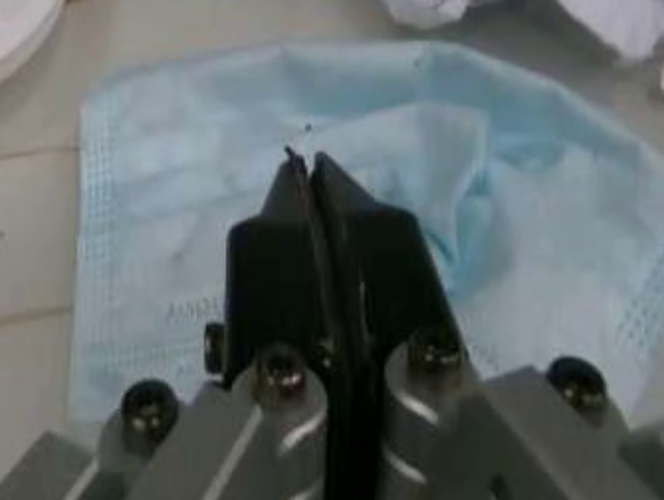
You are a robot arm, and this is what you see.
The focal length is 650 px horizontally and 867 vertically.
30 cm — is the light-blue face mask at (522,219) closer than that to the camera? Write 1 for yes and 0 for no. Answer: 1
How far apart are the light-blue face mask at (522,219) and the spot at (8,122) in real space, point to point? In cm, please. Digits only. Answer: 14.0
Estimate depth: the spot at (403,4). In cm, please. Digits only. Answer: 19.3
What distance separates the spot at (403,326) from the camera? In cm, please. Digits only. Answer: 10.1
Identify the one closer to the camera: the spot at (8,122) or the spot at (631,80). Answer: spot at (8,122)
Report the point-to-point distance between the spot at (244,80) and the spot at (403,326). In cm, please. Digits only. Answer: 9.7
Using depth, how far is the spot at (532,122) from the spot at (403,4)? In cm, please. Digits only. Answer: 5.0
